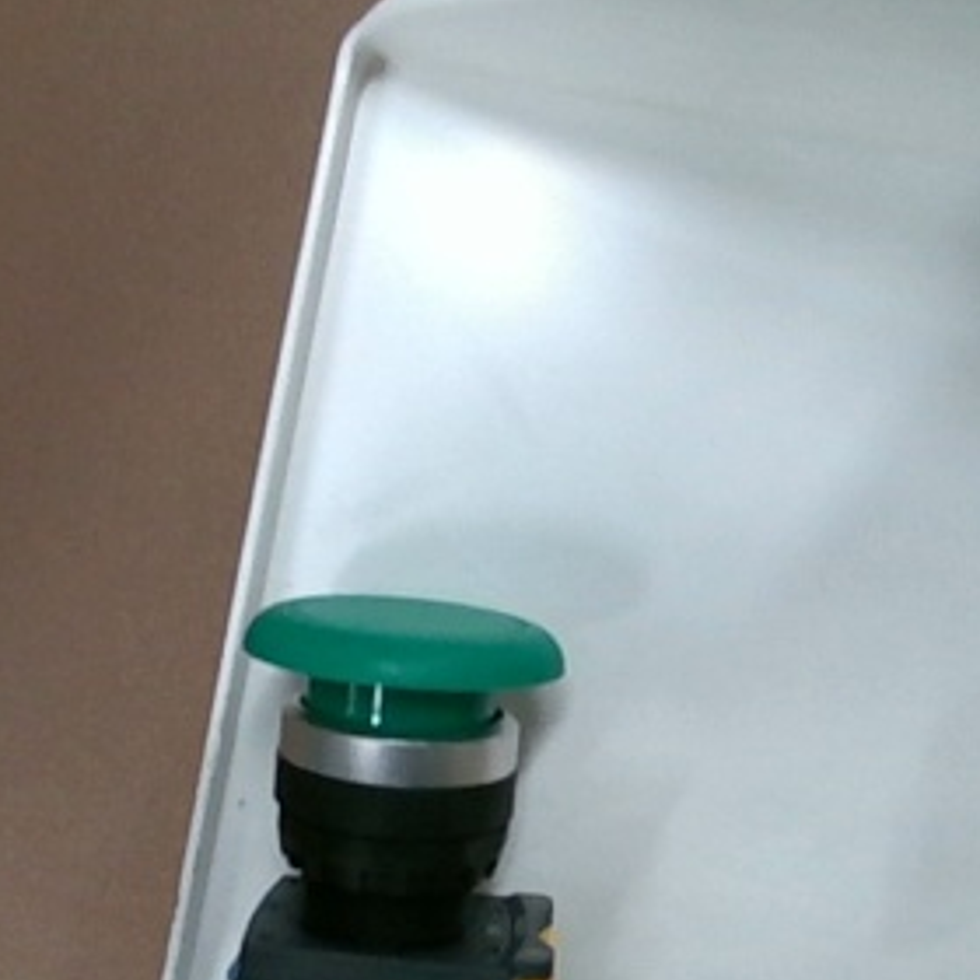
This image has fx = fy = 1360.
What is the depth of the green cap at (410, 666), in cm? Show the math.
Actual size: about 3.2 cm
Edge pixels: (281, 666), (561, 666)
Size in the image = 561 - 281 = 280 px
Depth = focal length * actual size / size in the image = 1360 * 3.2 / 280 = 15.5 cm
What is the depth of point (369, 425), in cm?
17.7
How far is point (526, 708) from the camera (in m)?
0.177
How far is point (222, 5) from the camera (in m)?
0.267
